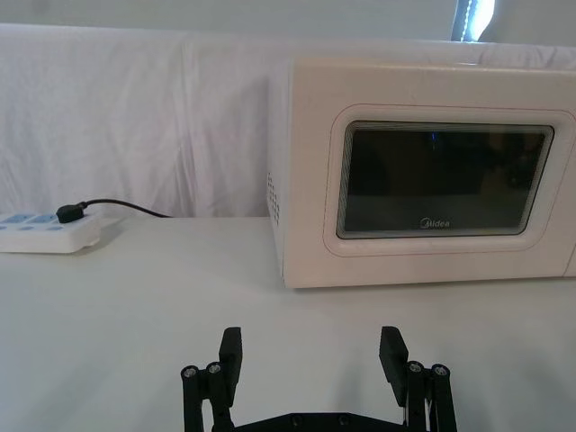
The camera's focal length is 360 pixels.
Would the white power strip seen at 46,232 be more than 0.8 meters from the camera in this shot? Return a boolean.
false
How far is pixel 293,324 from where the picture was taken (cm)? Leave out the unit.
35.9
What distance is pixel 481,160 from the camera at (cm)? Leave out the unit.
37.1
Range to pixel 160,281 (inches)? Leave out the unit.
16.8
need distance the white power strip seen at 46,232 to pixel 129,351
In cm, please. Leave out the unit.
24.7
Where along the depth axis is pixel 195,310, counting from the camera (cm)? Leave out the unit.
37.4
